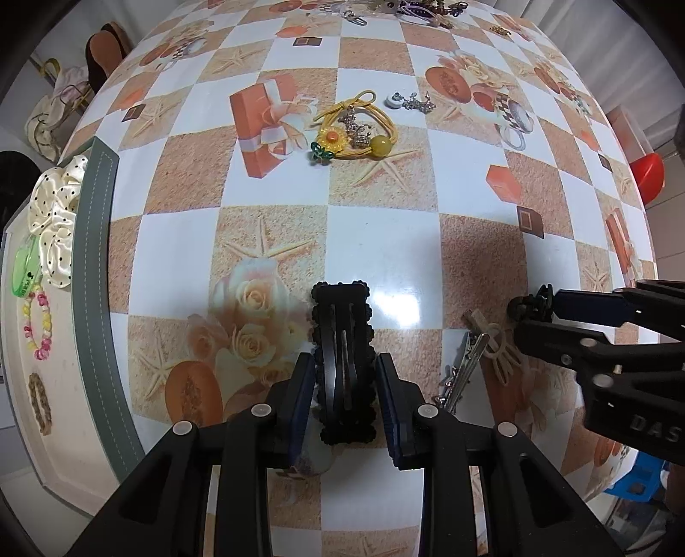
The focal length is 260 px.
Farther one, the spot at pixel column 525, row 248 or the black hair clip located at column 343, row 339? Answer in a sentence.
In this photo, of the spot at pixel column 525, row 248 and the black hair clip located at column 343, row 339, the more distant one is the spot at pixel column 525, row 248.
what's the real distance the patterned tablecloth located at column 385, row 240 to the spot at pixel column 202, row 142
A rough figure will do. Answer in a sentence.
The patterned tablecloth located at column 385, row 240 and the spot at pixel column 202, row 142 are 6 inches apart.
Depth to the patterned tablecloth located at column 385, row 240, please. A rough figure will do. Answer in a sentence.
From where the picture was taken, the patterned tablecloth located at column 385, row 240 is about 5 inches away.
